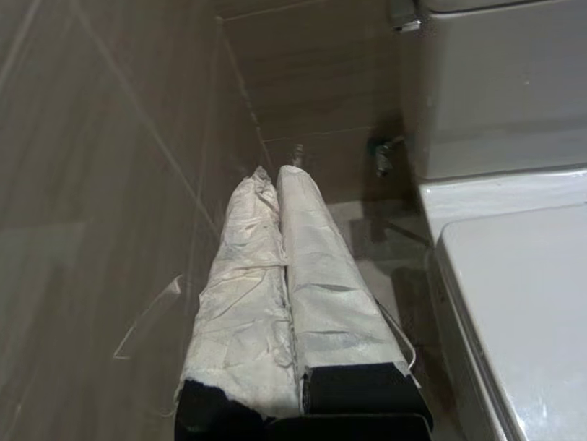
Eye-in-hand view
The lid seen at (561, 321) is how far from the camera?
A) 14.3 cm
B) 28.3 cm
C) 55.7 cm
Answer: C) 55.7 cm
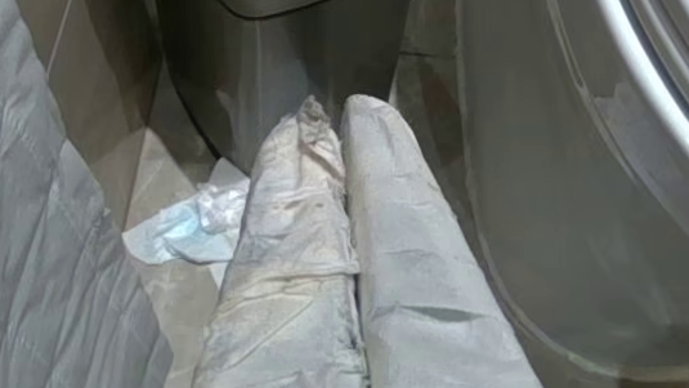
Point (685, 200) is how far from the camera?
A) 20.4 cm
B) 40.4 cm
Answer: B) 40.4 cm
